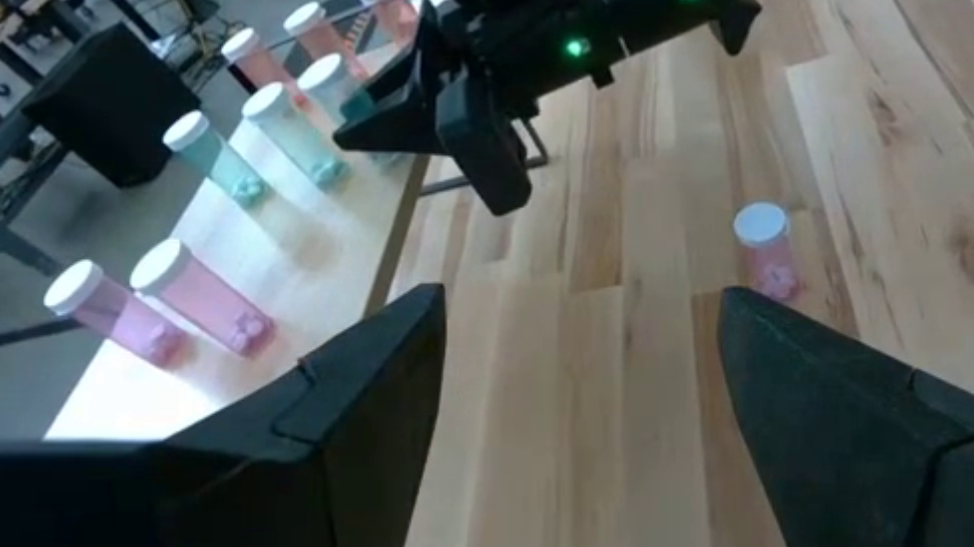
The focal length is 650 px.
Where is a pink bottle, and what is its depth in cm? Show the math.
Location: (88, 298)
Opposite edges: (60, 276), (170, 362)
Size in pixels = sqrt((170 - 60)^2 + (362 - 276)^2) = 140 px
Physical size ≈ 6.6 cm
Depth = focal length * physical size / size in pixels = 650 * 6.6 / 140 = 30.6 cm
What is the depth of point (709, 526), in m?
0.31
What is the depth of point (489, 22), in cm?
31.7
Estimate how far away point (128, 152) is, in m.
3.14
